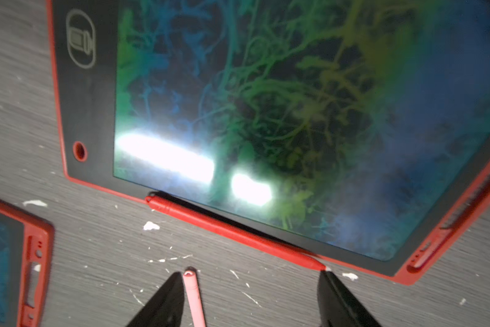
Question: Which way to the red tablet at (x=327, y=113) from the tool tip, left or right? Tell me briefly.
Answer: From what I can see, right.

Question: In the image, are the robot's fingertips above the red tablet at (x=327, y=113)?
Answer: Nope.

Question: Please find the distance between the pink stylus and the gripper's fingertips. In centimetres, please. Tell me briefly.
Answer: Close to 7.9 centimetres.

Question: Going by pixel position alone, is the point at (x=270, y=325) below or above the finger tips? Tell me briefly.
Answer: The point at (x=270, y=325) appears below the finger tips in the camera image.

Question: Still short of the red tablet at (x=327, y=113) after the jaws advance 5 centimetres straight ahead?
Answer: Nope.

